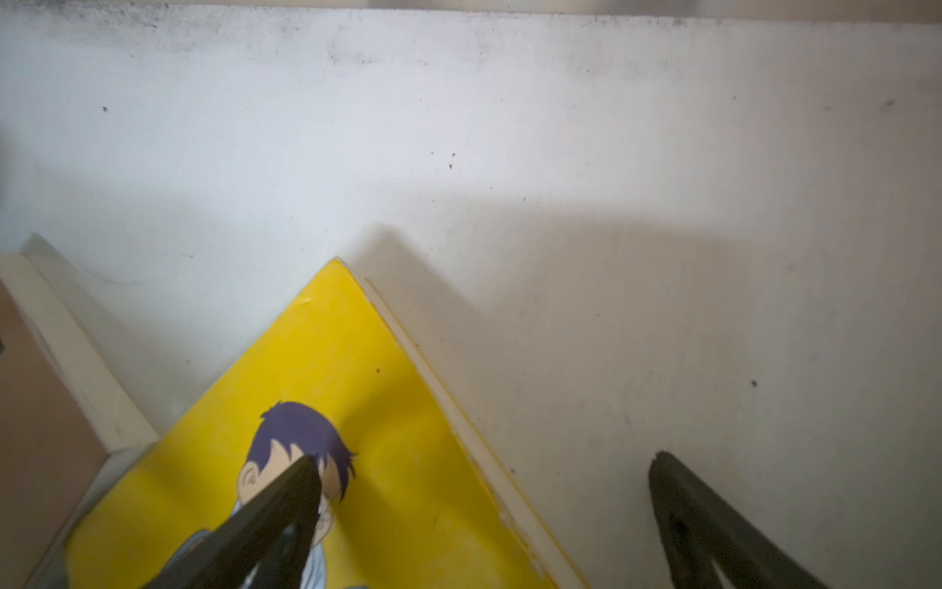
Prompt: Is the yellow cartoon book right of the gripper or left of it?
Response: Left.

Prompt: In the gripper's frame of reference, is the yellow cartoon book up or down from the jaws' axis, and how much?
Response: Estimate: 0.012 m up.

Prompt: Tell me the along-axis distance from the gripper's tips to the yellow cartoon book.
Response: About 0.018 m along the axis.

